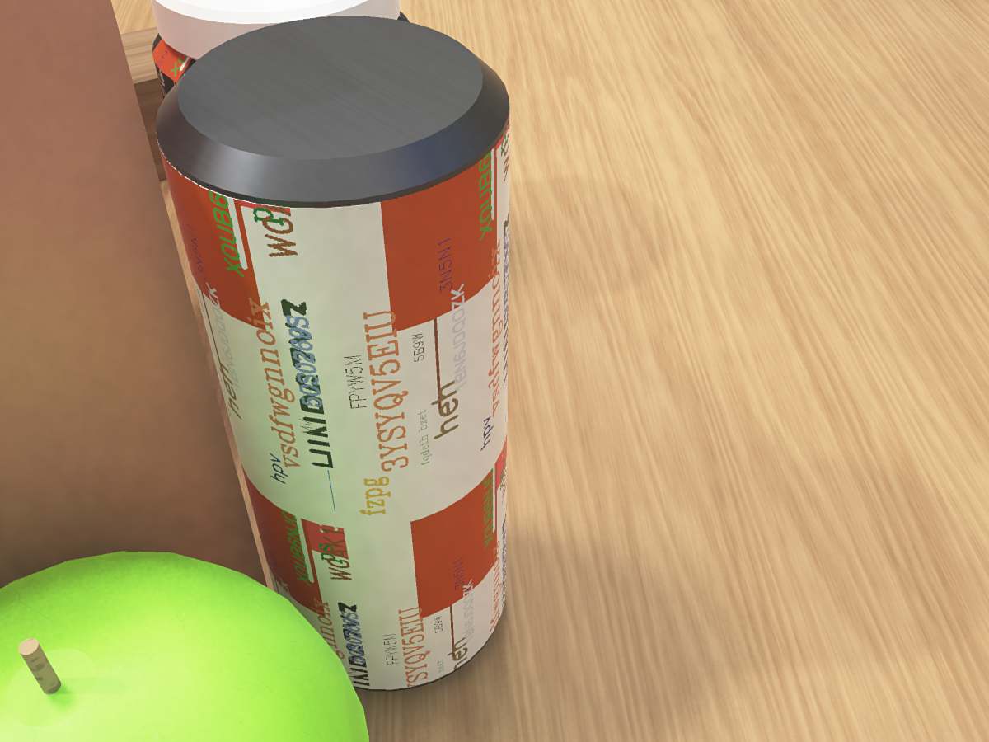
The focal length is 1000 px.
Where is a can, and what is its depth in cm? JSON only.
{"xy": [358, 322], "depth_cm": 14.8}
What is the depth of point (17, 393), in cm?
16.2
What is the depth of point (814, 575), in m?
0.25
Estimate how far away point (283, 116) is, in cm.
14.2
